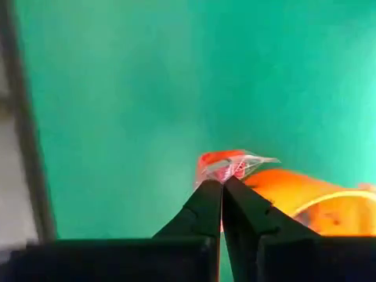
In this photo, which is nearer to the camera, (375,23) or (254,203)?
(254,203)

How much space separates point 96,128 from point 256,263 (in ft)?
0.76

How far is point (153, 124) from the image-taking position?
0.27 metres

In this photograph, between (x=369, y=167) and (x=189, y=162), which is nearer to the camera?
(x=189, y=162)

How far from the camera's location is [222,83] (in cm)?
26.7

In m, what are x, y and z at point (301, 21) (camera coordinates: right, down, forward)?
(0.120, -0.126, 0.262)

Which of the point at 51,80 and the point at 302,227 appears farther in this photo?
the point at 51,80

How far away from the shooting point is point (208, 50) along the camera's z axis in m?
0.26

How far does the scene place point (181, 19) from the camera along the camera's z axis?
0.25 m

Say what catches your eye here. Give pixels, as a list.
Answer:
- red-and-silver wrapped sweet (232, 165)

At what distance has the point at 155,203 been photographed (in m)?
0.29

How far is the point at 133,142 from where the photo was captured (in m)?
0.27

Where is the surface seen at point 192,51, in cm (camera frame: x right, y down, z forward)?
(0.5, -9.0, 25.7)

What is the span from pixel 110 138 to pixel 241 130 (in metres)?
0.14

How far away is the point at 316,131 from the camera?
0.954 feet

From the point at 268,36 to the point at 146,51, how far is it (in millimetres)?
127

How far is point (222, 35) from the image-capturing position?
0.26 m

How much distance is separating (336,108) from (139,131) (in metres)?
0.23
